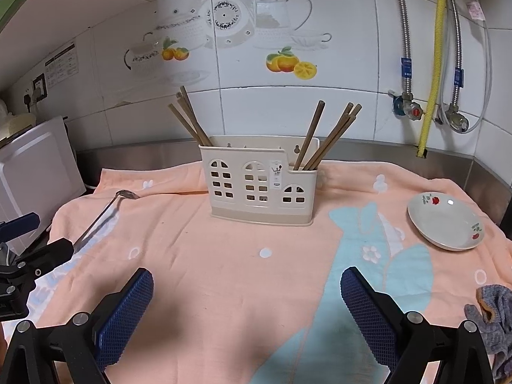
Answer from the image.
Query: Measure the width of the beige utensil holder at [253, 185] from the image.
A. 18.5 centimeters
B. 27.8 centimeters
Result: A. 18.5 centimeters
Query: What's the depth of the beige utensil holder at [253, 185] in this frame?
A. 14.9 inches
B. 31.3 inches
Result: A. 14.9 inches
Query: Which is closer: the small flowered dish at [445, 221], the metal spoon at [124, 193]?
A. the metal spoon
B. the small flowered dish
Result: B. the small flowered dish
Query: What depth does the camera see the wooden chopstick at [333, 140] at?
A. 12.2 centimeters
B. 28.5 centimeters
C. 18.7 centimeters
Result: B. 28.5 centimeters
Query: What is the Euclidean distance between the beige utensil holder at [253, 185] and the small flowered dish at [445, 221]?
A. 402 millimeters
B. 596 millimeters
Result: A. 402 millimeters
